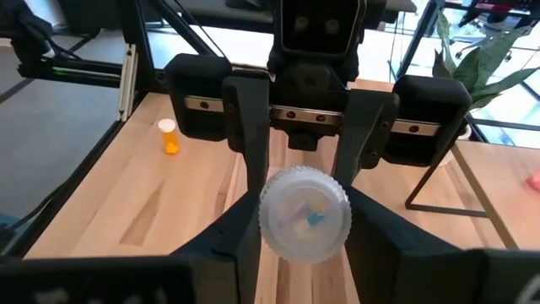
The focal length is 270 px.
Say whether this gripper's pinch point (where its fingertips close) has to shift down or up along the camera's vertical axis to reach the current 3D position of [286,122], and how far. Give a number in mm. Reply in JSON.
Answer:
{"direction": "up", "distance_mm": 39}

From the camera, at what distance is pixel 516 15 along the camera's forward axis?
2.027 metres

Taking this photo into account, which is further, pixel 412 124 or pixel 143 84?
pixel 143 84

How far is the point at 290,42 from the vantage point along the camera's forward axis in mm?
169

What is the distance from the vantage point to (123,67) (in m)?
0.535

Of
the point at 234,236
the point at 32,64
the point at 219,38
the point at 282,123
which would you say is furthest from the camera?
the point at 219,38

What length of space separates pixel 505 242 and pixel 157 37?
2.153 ft

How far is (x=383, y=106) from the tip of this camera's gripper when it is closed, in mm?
86

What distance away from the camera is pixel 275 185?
0.090 metres

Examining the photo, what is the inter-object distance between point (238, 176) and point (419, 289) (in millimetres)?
419

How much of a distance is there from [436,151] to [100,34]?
339.3 centimetres

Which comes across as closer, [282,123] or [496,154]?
[282,123]

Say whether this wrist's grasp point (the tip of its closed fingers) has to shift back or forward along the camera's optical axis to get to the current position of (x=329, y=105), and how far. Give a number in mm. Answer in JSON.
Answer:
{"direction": "forward", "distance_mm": 59}

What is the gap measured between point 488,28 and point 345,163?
3.521m

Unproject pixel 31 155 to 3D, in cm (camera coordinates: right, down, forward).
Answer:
(-125.6, 1.6, 138.9)

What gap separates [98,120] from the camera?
1631 millimetres

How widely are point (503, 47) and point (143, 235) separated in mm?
611

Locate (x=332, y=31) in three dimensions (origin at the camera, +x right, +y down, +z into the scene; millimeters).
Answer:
(34, -73, 164)

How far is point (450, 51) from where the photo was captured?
449 mm

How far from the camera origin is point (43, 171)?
1.328m

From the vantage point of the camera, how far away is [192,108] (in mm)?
175

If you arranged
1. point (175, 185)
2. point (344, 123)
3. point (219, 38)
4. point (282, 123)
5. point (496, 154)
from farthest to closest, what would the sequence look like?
point (219, 38)
point (175, 185)
point (496, 154)
point (282, 123)
point (344, 123)

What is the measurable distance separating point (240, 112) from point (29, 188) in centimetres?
157.8

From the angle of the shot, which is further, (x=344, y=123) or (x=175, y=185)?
(x=175, y=185)

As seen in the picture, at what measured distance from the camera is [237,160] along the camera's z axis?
48.6cm

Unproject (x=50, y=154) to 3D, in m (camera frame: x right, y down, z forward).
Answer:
(-1.178, 0.007, 1.409)

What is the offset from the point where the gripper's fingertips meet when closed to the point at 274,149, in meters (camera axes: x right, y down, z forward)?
(-0.012, -0.025, 0.408)
